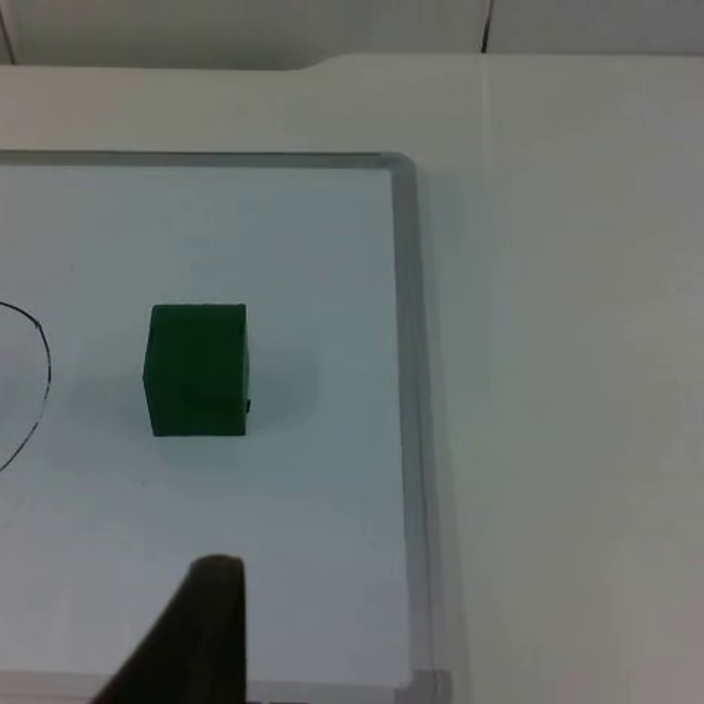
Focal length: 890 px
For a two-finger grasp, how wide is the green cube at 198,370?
~5.1 cm
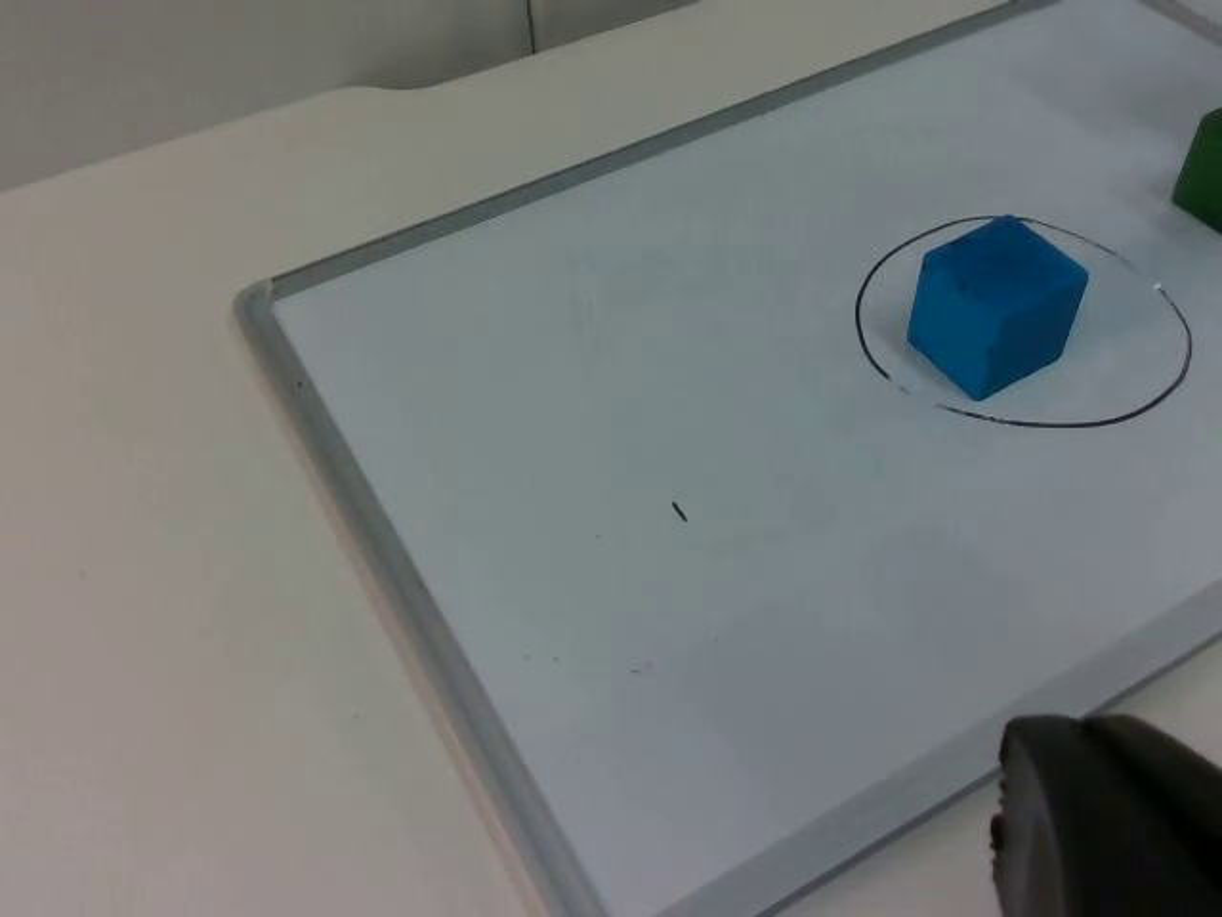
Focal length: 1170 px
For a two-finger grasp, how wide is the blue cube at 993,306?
~7.4 cm
